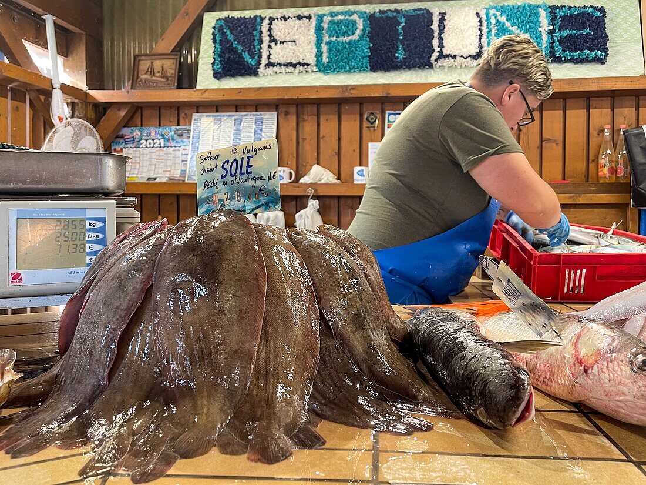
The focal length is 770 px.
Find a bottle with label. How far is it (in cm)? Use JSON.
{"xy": [622, 159], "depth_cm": 305.2}
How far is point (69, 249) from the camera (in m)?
1.739
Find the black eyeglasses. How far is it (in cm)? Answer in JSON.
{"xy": [529, 110], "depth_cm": 216.2}
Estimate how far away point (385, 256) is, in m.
2.057
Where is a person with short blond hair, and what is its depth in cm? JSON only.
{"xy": [458, 176], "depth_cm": 202.7}
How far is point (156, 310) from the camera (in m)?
1.306
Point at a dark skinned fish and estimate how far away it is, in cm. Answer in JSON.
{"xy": [207, 323], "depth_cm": 128.9}
